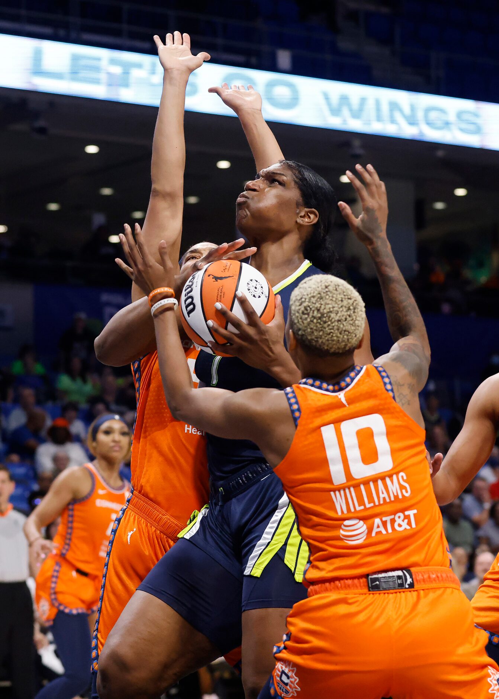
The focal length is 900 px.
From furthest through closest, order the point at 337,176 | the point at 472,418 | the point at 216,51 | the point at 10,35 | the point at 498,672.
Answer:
the point at 337,176 > the point at 216,51 > the point at 10,35 > the point at 472,418 > the point at 498,672

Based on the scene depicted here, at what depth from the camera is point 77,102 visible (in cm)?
1160

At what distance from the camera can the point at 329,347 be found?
2.50m

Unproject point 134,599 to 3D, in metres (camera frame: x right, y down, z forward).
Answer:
(-0.39, 0.85, 3.05)

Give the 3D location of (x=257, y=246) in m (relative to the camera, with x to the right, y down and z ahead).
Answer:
(0.03, -0.40, 3.53)

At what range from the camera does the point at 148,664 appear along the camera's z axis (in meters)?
2.94

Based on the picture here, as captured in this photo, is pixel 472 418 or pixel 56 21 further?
pixel 56 21

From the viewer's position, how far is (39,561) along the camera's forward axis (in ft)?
21.6

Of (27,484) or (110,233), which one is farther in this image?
(110,233)

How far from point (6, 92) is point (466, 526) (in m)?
7.72

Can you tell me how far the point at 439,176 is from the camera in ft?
56.7

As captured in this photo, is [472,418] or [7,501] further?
[7,501]

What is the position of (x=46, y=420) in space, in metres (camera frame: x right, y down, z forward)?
(-2.80, 0.98, 12.41)

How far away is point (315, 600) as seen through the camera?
241cm

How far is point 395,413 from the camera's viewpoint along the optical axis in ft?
8.23

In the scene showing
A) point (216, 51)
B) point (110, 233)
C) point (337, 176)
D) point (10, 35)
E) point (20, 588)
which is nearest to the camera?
point (20, 588)

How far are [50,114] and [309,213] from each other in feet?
34.4

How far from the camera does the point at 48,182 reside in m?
18.1

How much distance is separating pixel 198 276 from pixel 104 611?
1373mm

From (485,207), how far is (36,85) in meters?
12.2

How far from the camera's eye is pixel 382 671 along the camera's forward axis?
2338 millimetres

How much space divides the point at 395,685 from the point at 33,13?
39.0ft

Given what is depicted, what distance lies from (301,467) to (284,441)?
0.28 feet
